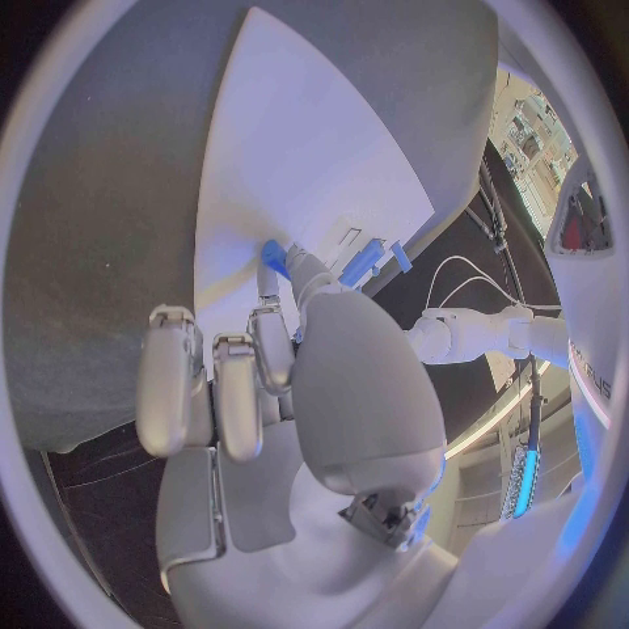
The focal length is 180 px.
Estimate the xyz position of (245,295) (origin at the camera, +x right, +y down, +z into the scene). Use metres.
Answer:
(-0.058, -0.014, 0.155)

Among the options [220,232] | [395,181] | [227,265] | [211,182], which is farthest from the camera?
[395,181]

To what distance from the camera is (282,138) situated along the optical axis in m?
0.064

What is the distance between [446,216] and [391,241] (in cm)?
32.4

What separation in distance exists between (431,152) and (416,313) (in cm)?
71.9

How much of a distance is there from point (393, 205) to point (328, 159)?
0.121 m

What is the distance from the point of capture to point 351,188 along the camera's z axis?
116 mm

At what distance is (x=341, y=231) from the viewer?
0.477 feet

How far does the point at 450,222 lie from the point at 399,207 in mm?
561

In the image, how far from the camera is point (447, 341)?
1.089ft

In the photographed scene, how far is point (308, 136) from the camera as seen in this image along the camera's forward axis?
70mm

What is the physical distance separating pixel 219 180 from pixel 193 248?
0.131 feet

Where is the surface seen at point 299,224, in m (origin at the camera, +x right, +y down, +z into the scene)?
(-0.007, -0.051, 0.120)

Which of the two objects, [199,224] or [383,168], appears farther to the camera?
[383,168]

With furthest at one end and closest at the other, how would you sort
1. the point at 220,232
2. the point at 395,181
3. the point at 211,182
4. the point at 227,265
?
the point at 395,181 > the point at 227,265 > the point at 220,232 > the point at 211,182

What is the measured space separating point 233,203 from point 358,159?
0.266ft

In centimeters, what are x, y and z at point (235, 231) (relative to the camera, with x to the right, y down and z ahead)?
(-4.3, -3.9, 9.3)

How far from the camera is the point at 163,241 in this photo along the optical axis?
0.229ft

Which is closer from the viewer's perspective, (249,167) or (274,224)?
(249,167)

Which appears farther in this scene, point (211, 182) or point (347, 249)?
point (347, 249)

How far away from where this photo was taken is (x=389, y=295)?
783 mm

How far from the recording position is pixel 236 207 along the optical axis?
0.268 feet

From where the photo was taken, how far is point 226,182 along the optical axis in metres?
0.067
